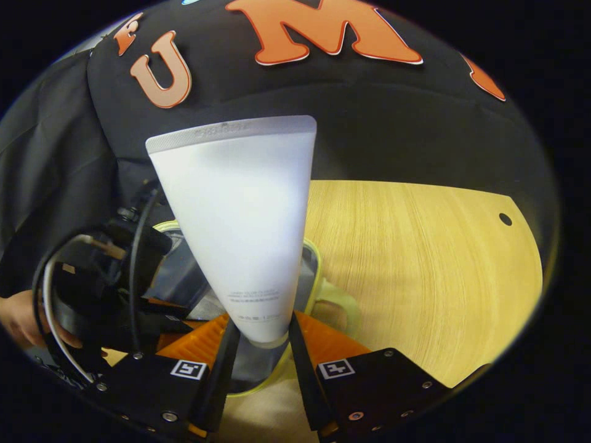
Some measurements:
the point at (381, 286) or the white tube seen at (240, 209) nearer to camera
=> the white tube seen at (240, 209)
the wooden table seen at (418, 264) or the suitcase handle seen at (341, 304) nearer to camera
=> the suitcase handle
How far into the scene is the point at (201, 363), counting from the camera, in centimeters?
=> 5.9 centimeters
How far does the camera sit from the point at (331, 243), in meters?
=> 0.380 meters
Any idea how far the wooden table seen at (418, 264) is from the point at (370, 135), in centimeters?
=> 33.0 centimeters
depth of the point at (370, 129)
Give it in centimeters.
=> 38.8 centimeters
